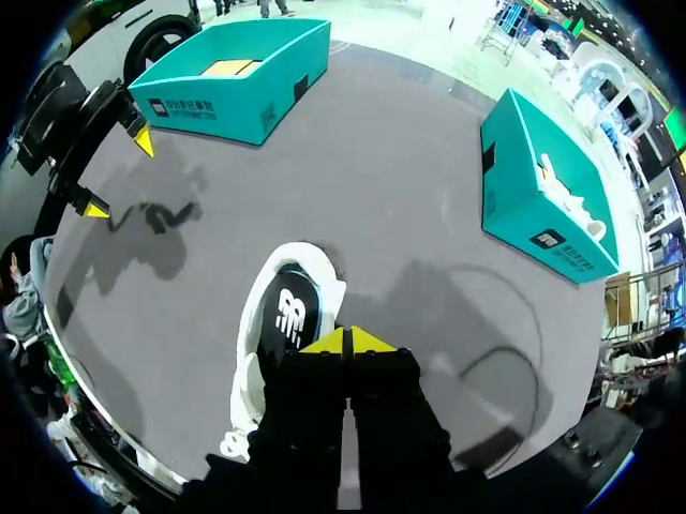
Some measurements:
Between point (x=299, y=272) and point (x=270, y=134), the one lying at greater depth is point (x=270, y=134).
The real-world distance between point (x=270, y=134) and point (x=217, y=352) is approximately 357 mm.
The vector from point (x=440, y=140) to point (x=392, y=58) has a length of 359 mm.
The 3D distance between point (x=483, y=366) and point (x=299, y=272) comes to 309 mm.
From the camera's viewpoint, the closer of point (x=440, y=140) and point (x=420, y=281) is point (x=420, y=281).
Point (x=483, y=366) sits 266 mm from the camera.
